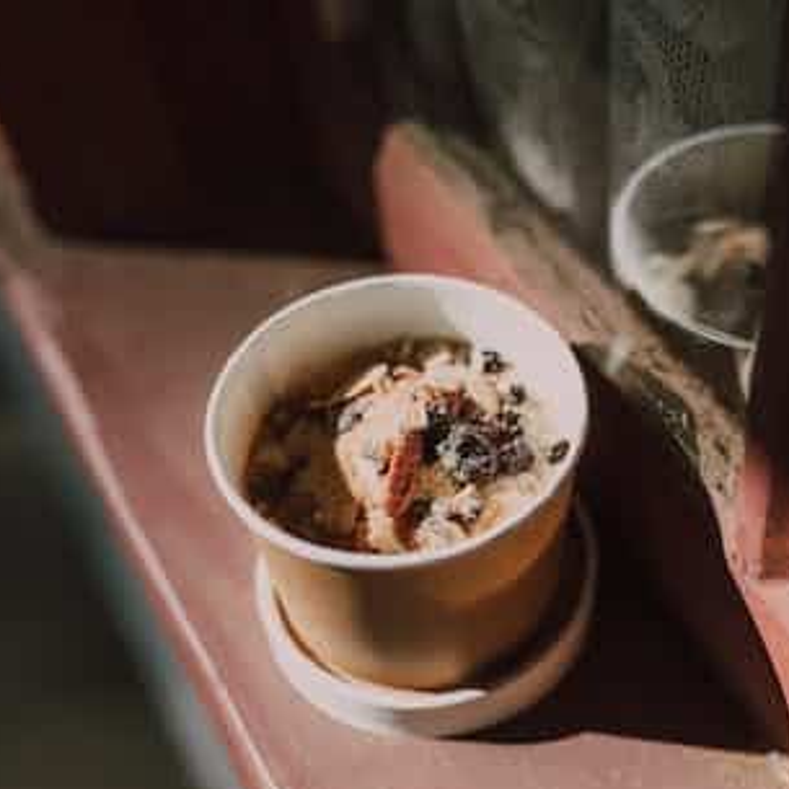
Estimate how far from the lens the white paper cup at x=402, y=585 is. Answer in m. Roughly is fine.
0.50 m
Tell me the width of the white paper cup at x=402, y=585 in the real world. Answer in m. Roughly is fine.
0.10 m
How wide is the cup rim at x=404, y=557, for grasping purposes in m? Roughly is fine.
0.09 m
